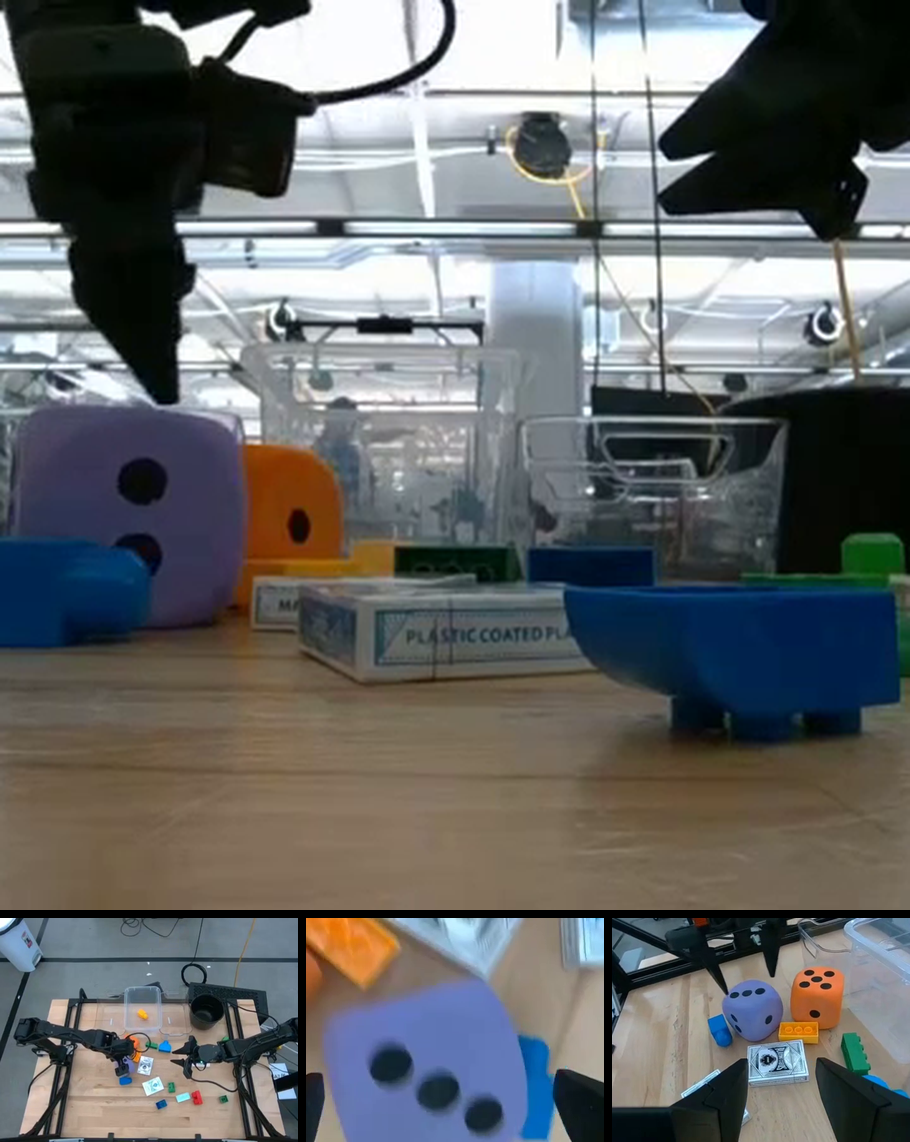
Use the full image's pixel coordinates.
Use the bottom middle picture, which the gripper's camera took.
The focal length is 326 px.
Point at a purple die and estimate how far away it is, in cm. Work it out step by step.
Pixel: (429, 1082)
Opposite edges: (337, 1111), (521, 1060)
Apparent size = sqrt((521 - 337)^2 + (1111 - 1060)^2) = 191 px
Real size ≈ 7.5 cm
Distance = focal length * real size / apparent size = 326 * 7.5 / 191 = 12.8 cm
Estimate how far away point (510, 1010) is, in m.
0.211
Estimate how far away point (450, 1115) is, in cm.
12.7
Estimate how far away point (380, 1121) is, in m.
0.125
